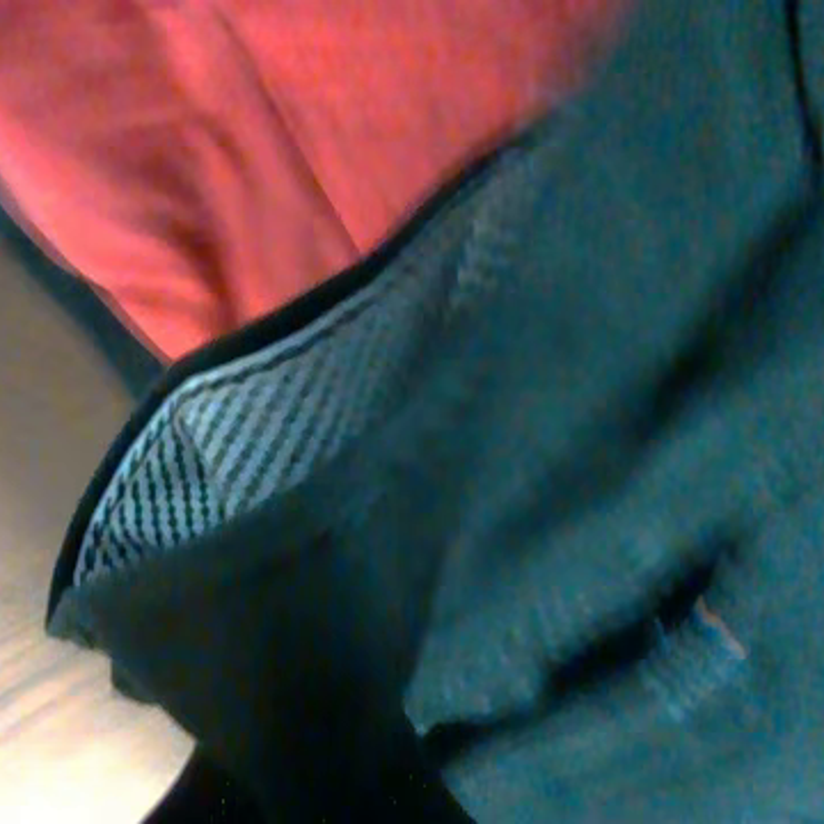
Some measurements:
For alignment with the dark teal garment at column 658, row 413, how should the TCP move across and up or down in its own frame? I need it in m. 0.105 metres to the right; 0.022 metres down
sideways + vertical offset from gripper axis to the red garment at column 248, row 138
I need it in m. 0.016 metres to the left; 0.055 metres up
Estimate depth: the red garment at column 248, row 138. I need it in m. about 0.189 metres
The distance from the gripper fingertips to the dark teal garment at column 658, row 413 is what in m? about 0.169 metres
